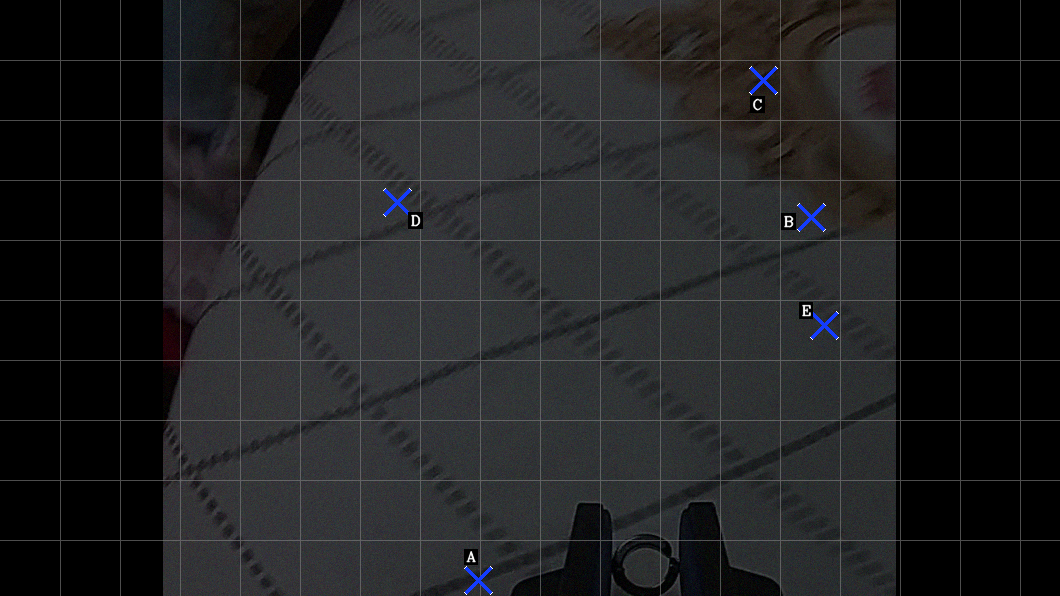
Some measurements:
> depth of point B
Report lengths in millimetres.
197 millimeters
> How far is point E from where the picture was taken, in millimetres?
176 millimeters
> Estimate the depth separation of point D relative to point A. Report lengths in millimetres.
66 millimeters
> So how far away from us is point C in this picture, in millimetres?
234 millimeters
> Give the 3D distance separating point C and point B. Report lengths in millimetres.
70 millimeters
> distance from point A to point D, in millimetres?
125 millimeters
